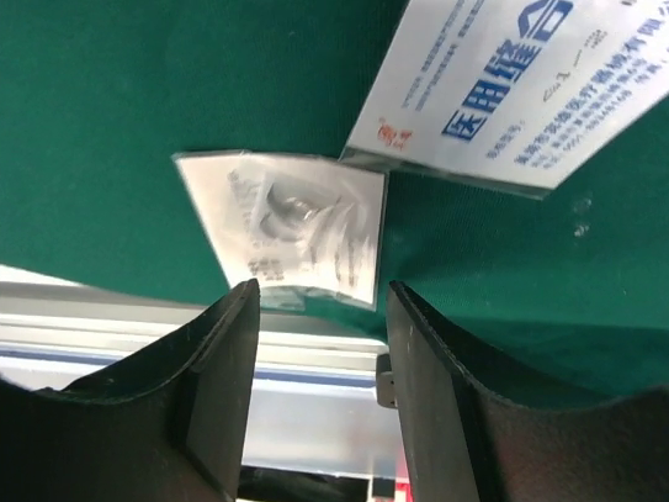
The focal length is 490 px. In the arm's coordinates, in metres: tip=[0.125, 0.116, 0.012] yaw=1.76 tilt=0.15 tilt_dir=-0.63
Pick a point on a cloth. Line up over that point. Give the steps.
Cloth: at (93, 54)
Where the gripper would land: (323, 279)
Offset right in the image ≈ -0.043 m
Offset up in the image ≈ 0.078 m
Image right, in the arm's axes = (cos(yaw), sin(yaw)) = (cos(1.76), sin(1.76)) = (-0.188, 0.982)
Image up, in the arm's axes = (-sin(yaw), cos(yaw)) = (-0.982, -0.188)
Move = offset right × image right + offset up × image up = -0.043 × (-0.188, 0.982) + 0.078 × (-0.982, -0.188) = (-0.069, -0.057) m
Target = tip + move = (0.125, 0.116) + (-0.069, -0.057) = (0.056, 0.059) m
Length of the move = √((-0.069)² + (-0.057)²) = 0.089 m
Lined up before the move (within 0.02 m)? 0.089 ≥ 0.02, so no
